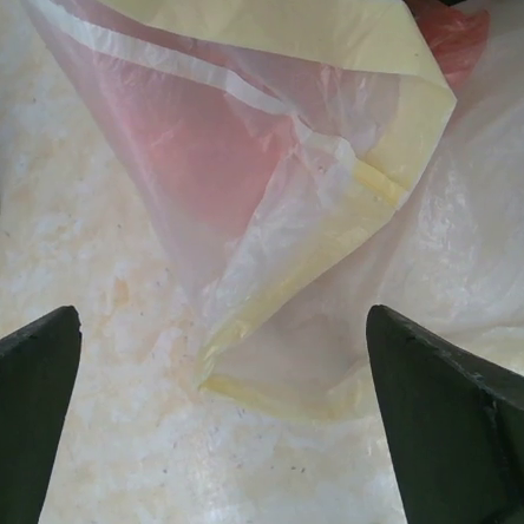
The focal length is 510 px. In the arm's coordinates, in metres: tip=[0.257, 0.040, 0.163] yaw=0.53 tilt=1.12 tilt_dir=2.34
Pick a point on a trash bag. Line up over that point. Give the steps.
Trash bag: pixel (208, 146)
Spot straight below the gripper: (349, 329)
Gap right in the image ≈ -0.036 m
Gap up in the image ≈ 0.078 m
Image right, in the arm's axes = (cos(yaw), sin(yaw)) = (cos(0.53), sin(0.53)) = (0.863, 0.506)
Image up, in the arm's axes = (-sin(yaw), cos(yaw)) = (-0.506, 0.863)
Move = gap right · image right + gap up · image up = -0.036 · (0.863, 0.506) + 0.078 · (-0.506, 0.863) = (-0.071, 0.049) m
Goal = tip + move = (0.257, 0.040) + (-0.071, 0.049) = (0.186, 0.089) m
Length of the move = √((-0.071)² + 0.049²) = 0.086 m
Lined up already (within 0.02 m)? 0.086 ≥ 0.02, so no
